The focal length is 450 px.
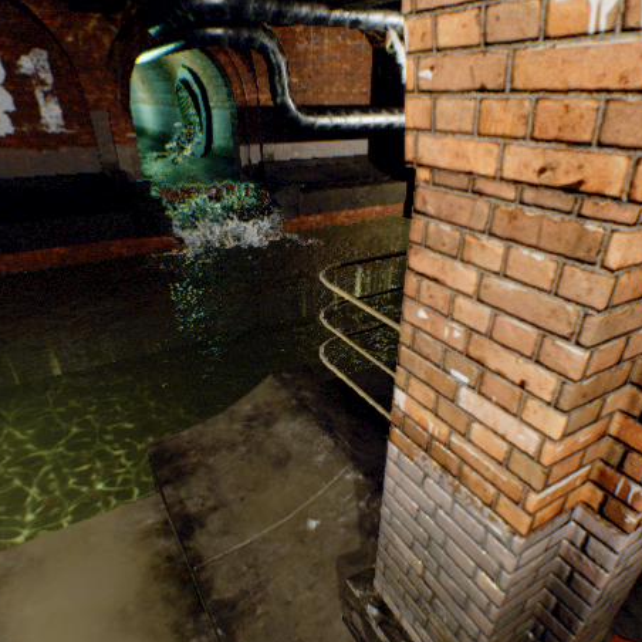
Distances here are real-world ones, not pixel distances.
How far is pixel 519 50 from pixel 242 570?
9.97 ft

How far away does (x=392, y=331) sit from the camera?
17.0 metres

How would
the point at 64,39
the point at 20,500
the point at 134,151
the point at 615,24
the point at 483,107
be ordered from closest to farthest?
the point at 615,24 → the point at 483,107 → the point at 20,500 → the point at 64,39 → the point at 134,151

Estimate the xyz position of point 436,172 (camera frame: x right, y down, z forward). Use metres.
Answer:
(0.34, -0.42, 1.37)

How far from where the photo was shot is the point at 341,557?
2.83m

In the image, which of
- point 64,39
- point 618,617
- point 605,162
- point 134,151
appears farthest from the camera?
point 134,151

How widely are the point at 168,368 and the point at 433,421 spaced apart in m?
13.4

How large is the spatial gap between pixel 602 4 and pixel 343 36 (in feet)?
57.1

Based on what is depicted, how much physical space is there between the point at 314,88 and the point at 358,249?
5459 mm

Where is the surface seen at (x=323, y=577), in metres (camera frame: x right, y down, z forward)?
(0.01, 1.65, 2.76)

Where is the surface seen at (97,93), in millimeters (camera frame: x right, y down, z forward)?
(-6002, -6017, 12773)

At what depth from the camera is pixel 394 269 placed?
17.8 meters

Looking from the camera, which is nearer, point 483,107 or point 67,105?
point 483,107

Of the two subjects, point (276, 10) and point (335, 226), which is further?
point (335, 226)

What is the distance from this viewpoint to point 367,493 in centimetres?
309

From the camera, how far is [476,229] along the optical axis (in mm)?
1285

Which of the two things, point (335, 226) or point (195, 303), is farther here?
point (335, 226)

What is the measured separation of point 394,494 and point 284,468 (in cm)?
177

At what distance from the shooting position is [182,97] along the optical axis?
2072 cm

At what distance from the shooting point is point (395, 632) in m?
2.09

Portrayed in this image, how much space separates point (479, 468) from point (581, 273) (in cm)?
72

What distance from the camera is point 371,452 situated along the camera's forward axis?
3428 millimetres

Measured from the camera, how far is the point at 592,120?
0.93 m
